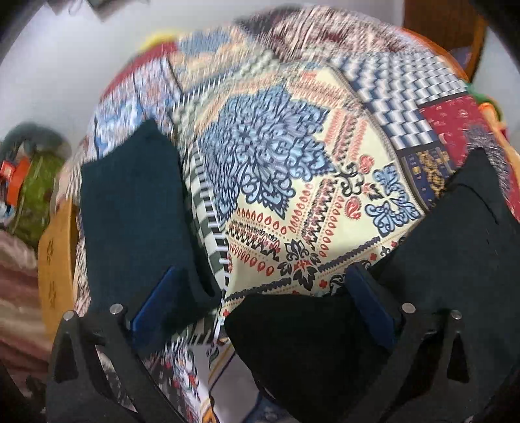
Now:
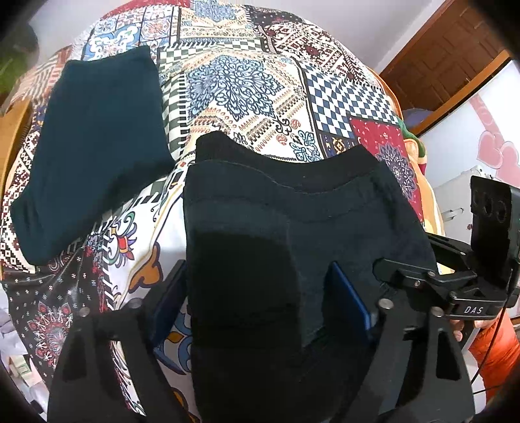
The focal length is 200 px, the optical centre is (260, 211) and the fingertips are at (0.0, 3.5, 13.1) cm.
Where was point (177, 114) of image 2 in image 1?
[205, 212]
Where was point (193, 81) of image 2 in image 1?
[206, 151]
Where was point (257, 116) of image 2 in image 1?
[311, 184]
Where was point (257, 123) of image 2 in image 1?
[312, 200]
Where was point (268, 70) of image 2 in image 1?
[297, 92]
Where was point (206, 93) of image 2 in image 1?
[226, 176]
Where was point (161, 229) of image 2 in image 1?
[215, 380]
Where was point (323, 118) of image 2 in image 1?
[396, 129]
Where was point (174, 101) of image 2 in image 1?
[196, 190]
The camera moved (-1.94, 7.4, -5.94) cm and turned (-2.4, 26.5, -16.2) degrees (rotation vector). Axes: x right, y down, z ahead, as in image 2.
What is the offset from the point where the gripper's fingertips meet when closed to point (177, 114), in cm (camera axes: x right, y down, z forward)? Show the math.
Match in image 1: (205, 212)
Lens distortion: too large to triangulate
Depth ≈ 17.9 cm
Right of the camera ≈ -8.7 cm
Down from the camera ≈ -10.1 cm
Offset = (right, down, depth) - fingertips = (-8.7, -10.1, 17.9) - (0.0, 3.5, 13.1) = (-8.7, -13.6, 4.8) cm
Between the fingers? no
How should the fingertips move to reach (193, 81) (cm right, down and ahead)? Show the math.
Match in image 1: (206, 151)
Lens distortion: too large to triangulate
Depth ≈ 19.3 cm
Right of the camera ≈ -8.0 cm
Down from the camera ≈ -15.5 cm
Offset = (right, down, depth) - fingertips = (-8.0, -15.5, 19.3) - (0.0, 3.5, 13.1) = (-8.0, -19.0, 6.2) cm
Between the fingers? no
